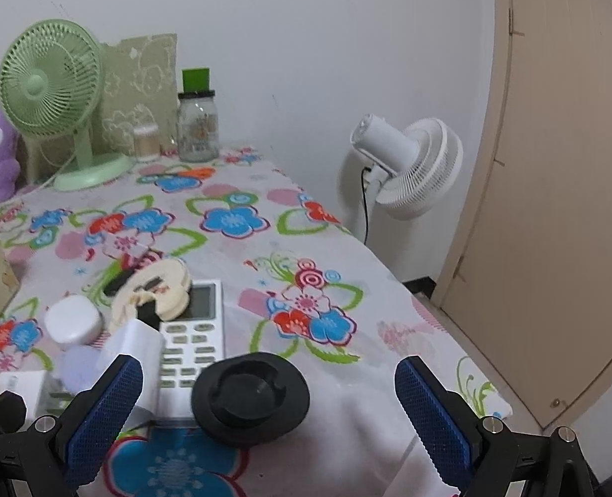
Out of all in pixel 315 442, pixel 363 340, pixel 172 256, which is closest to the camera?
pixel 315 442

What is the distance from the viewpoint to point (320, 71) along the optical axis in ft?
2.258

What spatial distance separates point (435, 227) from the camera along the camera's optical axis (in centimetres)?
117.8

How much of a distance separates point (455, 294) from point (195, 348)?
1312 mm

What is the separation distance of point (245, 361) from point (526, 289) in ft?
3.763

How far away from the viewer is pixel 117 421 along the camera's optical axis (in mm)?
74

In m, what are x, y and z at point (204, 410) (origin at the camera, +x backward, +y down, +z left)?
(-0.137, 0.084, 0.051)

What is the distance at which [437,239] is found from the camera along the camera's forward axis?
1224 mm

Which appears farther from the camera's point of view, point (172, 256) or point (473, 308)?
point (473, 308)

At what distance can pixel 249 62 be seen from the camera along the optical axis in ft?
2.010

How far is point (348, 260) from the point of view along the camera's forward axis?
311 millimetres

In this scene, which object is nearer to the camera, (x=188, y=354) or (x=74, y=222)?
(x=188, y=354)

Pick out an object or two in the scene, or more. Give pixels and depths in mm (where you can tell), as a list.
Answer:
- white floor fan (405, 169): 707 mm
- black round holder (251, 399): 152 mm
- white remote (193, 344): 178 mm
- door (580, 179)

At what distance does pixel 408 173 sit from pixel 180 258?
0.583 meters

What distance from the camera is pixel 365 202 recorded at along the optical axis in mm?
759

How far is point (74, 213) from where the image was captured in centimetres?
35.7

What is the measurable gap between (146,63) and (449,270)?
1.321 metres

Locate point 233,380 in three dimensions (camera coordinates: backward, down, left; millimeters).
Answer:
(-157, 73, 39)
